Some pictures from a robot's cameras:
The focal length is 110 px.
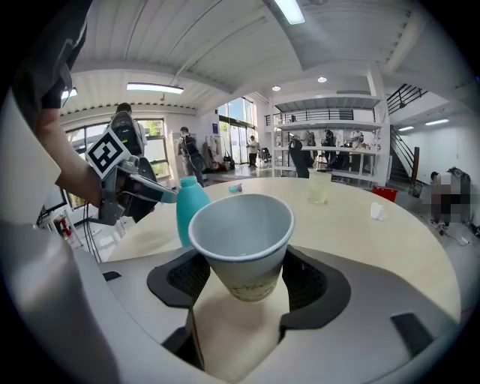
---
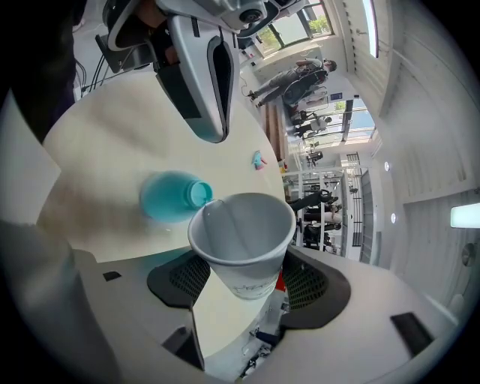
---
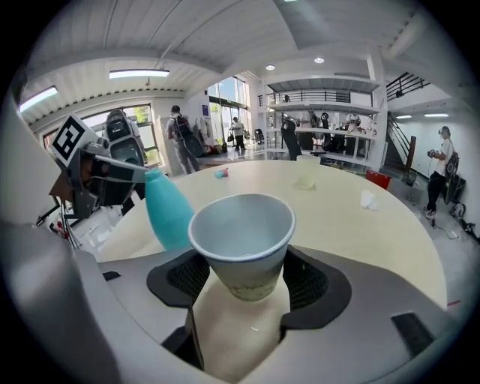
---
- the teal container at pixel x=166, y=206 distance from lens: 0.14 meters.
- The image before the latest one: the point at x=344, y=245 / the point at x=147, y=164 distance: 2.43 meters.
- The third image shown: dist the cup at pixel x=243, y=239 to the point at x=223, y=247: 0.02 meters.
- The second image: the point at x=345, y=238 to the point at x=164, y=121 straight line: 2.40 meters.
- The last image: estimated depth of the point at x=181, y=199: 0.17 meters.
